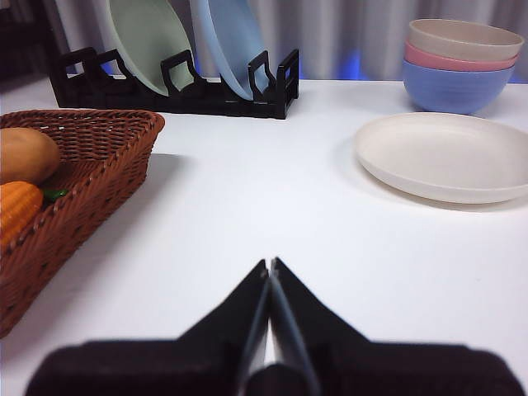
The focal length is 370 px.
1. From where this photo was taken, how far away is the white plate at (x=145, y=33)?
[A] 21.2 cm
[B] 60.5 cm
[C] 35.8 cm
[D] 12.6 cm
B
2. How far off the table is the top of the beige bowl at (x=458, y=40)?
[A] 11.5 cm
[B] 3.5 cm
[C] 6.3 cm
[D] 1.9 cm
A
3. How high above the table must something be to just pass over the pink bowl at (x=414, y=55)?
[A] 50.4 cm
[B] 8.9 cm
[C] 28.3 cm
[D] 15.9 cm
B
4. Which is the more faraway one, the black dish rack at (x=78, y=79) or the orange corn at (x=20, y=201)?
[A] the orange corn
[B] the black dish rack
B
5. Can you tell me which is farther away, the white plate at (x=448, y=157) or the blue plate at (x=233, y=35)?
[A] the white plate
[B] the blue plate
B
